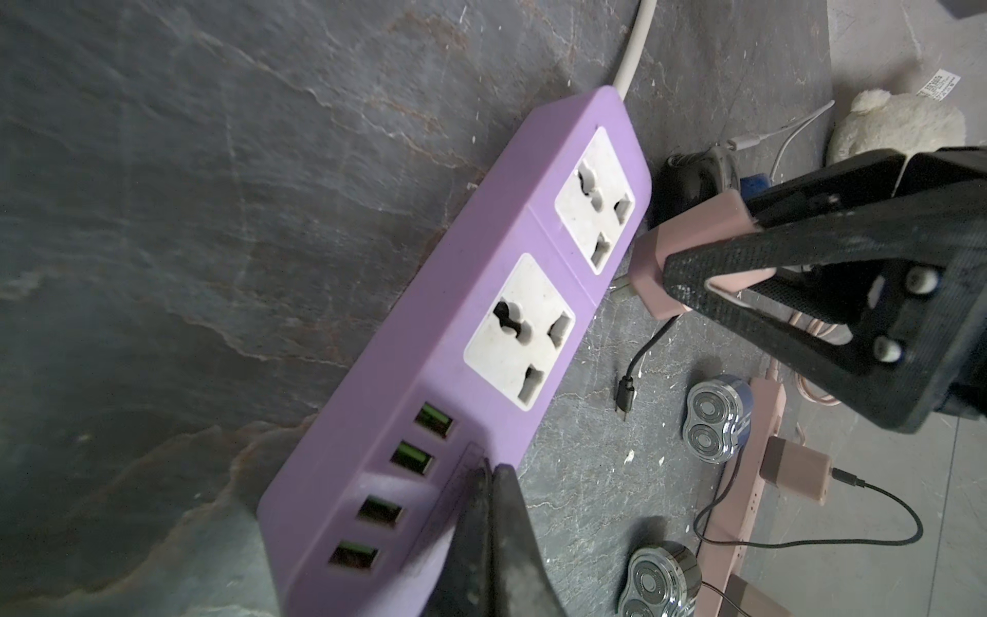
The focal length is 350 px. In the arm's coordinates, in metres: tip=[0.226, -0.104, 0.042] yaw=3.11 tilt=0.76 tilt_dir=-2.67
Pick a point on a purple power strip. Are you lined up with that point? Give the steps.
Purple power strip: pixel (409, 371)
Going straight down, the gripper lands at: (431, 438)
Gap right in the image ≈ -0.021 m
Gap up in the image ≈ 0.035 m
Image right, in the arm's axes = (cos(yaw), sin(yaw)) = (cos(3.11), sin(3.11)) = (-1.000, 0.032)
Image up, in the arm's axes = (-sin(yaw), cos(yaw)) = (-0.032, -1.000)
Move = gap right × image right + gap up × image up = -0.021 × (-1.000, 0.032) + 0.035 × (-0.032, -1.000) = (0.020, -0.036) m
Target = tip + move = (0.226, -0.104) + (0.020, -0.036) = (0.246, -0.140) m
Distance to move = √(0.020² + (-0.036)²) = 0.041 m
Lined up (within 0.02 m)? 0.041 ≥ 0.02, so no
